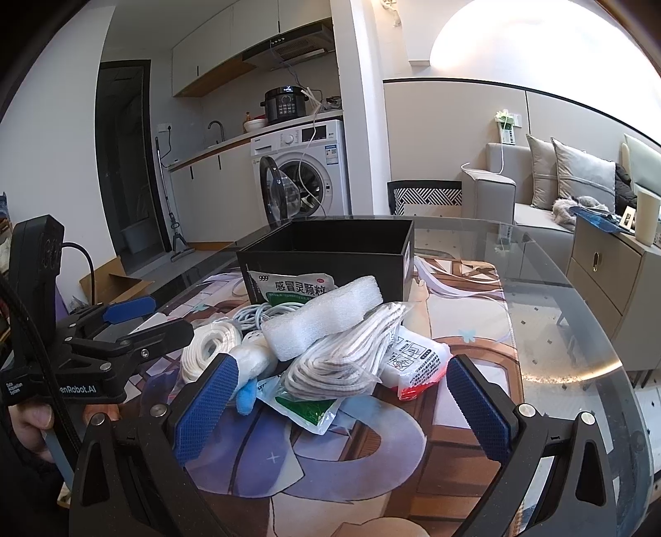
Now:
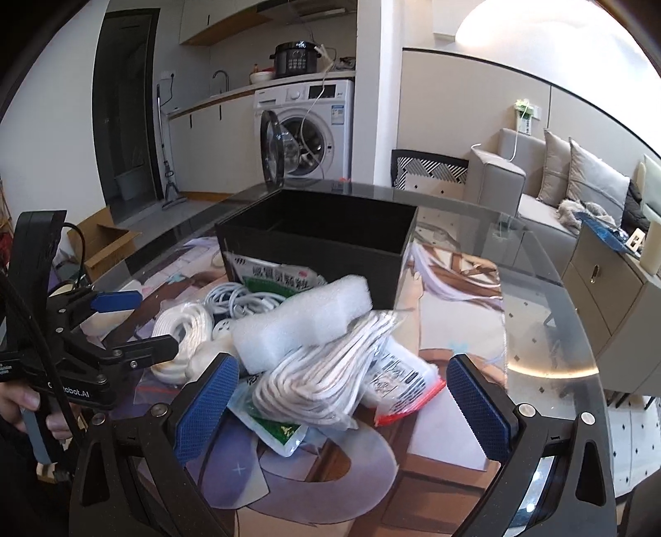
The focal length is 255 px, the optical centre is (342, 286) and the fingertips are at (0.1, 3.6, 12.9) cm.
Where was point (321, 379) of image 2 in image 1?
[345, 351]
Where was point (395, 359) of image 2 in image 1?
[409, 342]
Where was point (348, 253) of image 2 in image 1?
[356, 258]
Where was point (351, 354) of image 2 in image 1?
[369, 331]
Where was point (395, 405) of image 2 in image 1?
[415, 378]
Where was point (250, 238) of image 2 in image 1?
[269, 258]
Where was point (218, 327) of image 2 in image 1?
[247, 337]
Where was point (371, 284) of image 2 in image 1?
[379, 282]
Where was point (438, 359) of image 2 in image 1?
[449, 344]
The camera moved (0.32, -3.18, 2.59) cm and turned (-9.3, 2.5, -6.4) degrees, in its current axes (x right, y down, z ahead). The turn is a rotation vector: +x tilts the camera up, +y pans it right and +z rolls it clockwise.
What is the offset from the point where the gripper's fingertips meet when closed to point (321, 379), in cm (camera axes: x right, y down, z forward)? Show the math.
Same point in image 1: (345, 351)
Lens distortion: small
With the camera's turn undone = (345, 351) rotated by (9.3, -2.5, 6.4) degrees = (329, 308)
Shift in y = 308 − 379 = -71 px
Pixels from centre = 308 − 286 = 22 px
Depth = (focal length × move down − pixels from centre × move ahead) ÷ shift = (255 × (-3.18) − 22 × 2.59) ÷ (-71) = (-810.9 − 56.98) ÷ (-71) = -867.88 ÷ (-71) = 12.2 cm
Right of the camera ≈ -1.1 cm
Down from the camera ≈ 4.7 cm
From the fingertips = (right, down, depth) − fingertips = (-1.1, 4.7, 12.2) − (0.1, 3.6, 12.9) = (-1.2, 1.1, -0.7) cm
Between the fingers? yes
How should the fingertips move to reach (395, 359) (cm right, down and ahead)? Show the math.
Same point in image 1: (409, 342)
Lens distortion: small
With the camera's turn undone = (409, 342) rotated by (9.3, -2.5, 6.4) degrees = (392, 306)
Shift in y = 306 − 359 = -53 px
Pixels from centre = 306 − 286 = 20 px
Depth = (focal length × move down − pixels from centre × move ahead) ÷ shift = (255 × (-3.18) − 20 × 2.59) ÷ (-53) = (-810.9 − 51.8) ÷ (-53) = -862.7 ÷ (-53) = 16.3 cm
Right of the camera ≈ 3.5 cm
Down from the camera ≈ 4.9 cm
From the fingertips = (right, down, depth) − fingertips = (3.5, 4.9, 16.3) − (0.1, 3.6, 12.9) = (3.4, 1.3, 3.4) cm
Between the fingers? no
